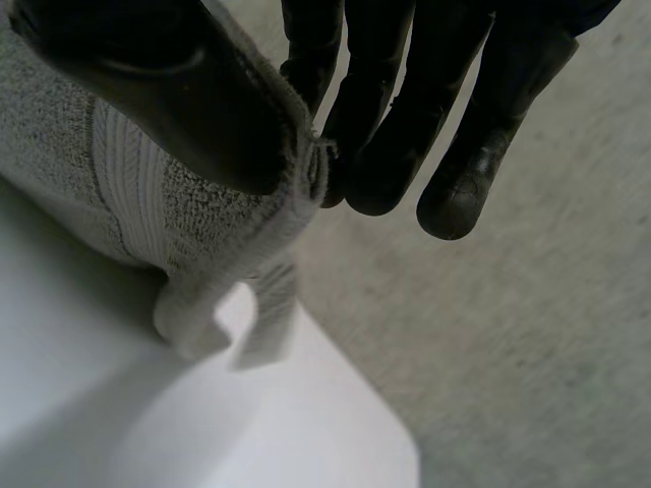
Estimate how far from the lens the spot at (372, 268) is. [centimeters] roughly 64.5 centimeters
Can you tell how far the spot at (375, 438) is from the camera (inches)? roughly 23.9 inches
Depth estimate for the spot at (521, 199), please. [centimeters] roughly 58.5 centimeters
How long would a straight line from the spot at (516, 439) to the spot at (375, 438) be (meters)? roughly 0.228 meters
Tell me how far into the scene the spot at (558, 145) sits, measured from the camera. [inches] roughly 22.3 inches
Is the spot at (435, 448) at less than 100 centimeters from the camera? yes
